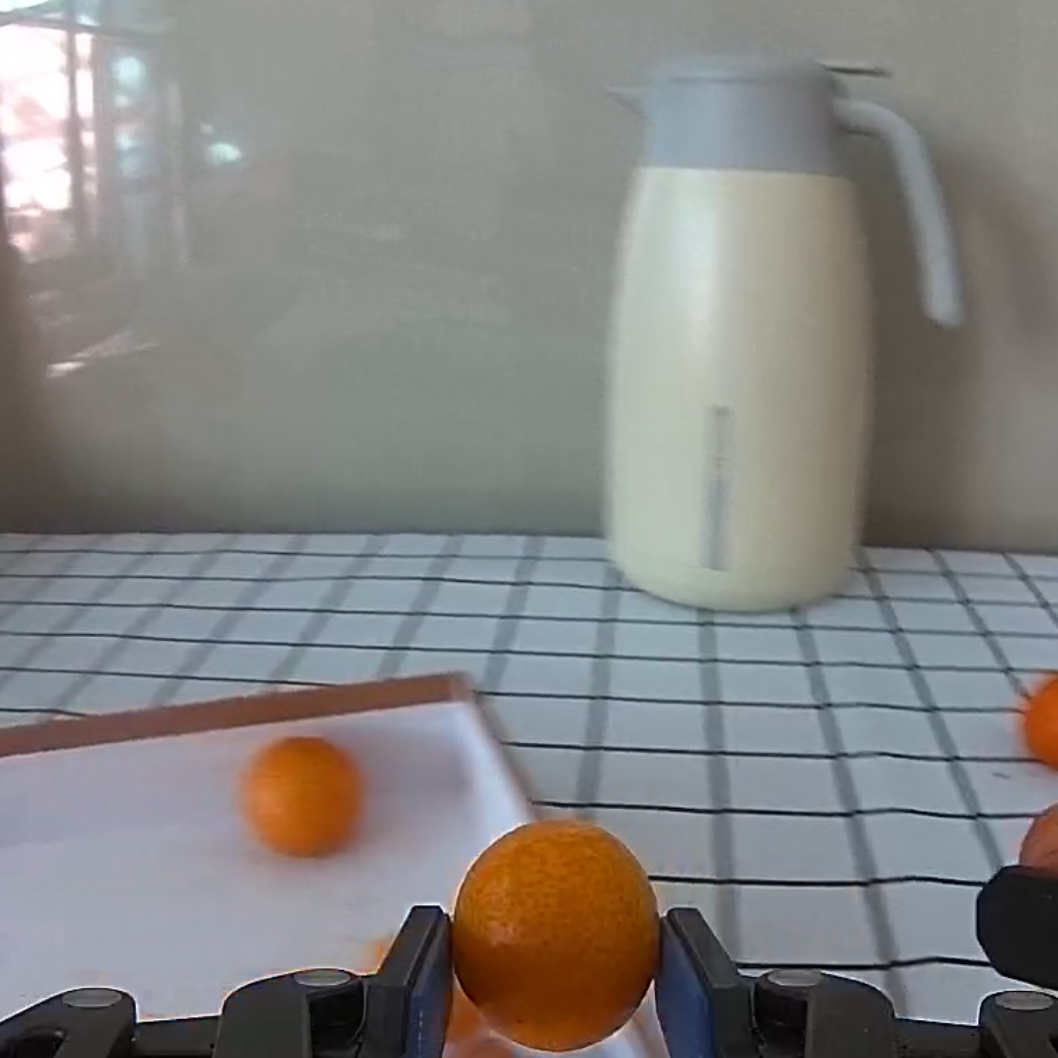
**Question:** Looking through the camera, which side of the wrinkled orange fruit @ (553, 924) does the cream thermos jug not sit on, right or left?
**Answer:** left

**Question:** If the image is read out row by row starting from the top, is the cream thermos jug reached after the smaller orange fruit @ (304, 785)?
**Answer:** no

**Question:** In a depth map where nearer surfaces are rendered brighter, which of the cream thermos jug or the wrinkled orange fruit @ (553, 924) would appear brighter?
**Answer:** the wrinkled orange fruit

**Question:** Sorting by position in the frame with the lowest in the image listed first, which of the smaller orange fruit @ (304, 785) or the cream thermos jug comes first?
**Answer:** the smaller orange fruit

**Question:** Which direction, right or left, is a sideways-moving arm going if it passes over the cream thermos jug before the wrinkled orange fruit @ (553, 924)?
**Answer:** left

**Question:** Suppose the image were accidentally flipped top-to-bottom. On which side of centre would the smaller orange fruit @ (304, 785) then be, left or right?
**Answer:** left

